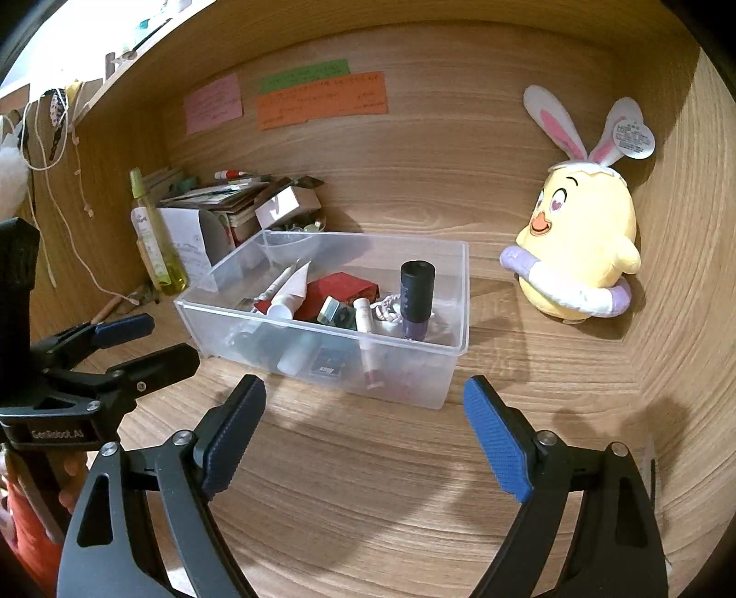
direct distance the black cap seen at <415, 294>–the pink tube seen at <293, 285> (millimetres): 131
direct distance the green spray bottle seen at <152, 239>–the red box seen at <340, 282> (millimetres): 307
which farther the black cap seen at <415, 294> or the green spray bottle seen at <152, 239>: green spray bottle
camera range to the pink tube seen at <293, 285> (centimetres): 28
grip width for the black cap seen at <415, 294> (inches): 1
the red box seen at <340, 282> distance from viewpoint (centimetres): 31
